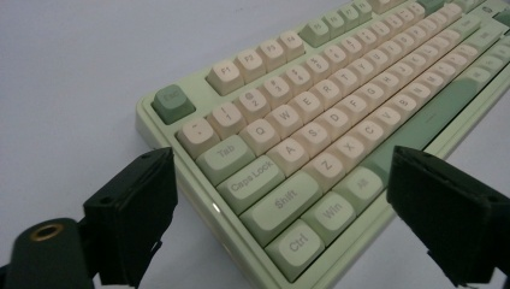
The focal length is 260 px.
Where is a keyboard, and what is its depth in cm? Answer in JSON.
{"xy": [284, 123], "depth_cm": 15.0}
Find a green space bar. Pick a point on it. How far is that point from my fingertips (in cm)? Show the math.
Where the fingertips would meet: at (277, 162), depth ≈ 11.4 cm
Green space bar: at (419, 131), depth ≈ 15.6 cm
Forward = object depth − fingertip depth = 15.6 − 11.4 = 4.2 cm
Right of the fingertips ≈ 8.9 cm
Down from the fingertips ≈ -1.5 cm
Straight-line distance = √(forward² + right² + down²) = √(4.2² + 8.9² + (-1.5)²) = 10.0 cm
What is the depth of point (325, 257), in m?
0.12
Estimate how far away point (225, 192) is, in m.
0.13
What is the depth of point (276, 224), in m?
0.12
